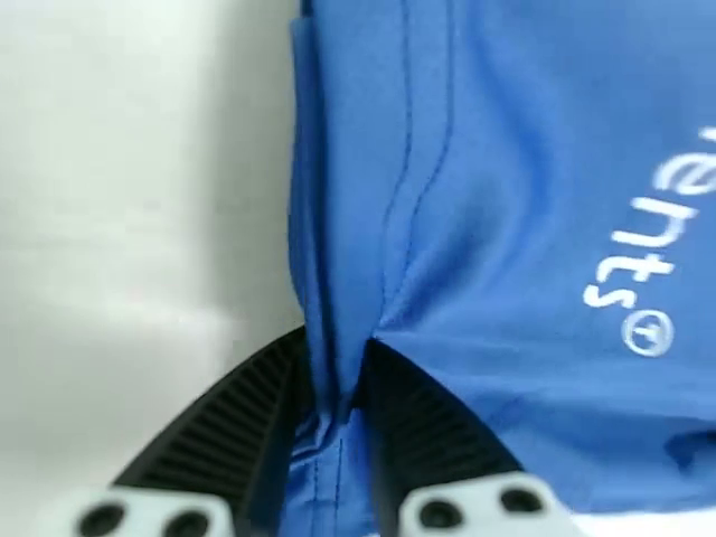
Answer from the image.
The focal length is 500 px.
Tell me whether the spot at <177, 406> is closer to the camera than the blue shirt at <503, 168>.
No.
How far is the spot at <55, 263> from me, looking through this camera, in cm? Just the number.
13.2
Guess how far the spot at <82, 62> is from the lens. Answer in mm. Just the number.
110
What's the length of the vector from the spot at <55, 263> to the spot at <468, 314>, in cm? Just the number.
11.0
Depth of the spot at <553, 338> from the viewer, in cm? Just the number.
14.7
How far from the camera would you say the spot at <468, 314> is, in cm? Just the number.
13.8
